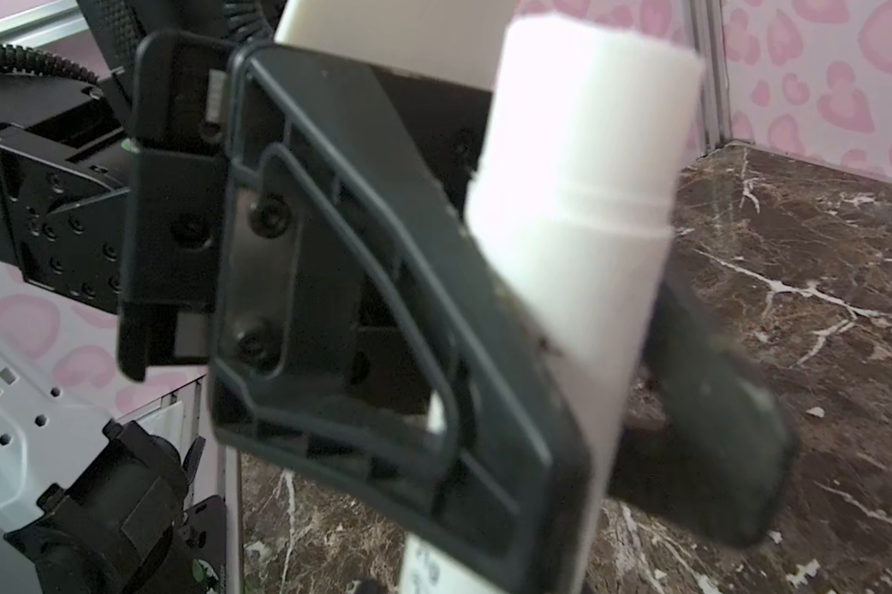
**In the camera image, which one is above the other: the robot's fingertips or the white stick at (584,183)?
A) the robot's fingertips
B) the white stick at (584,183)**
B)

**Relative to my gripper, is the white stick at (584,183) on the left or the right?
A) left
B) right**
B)

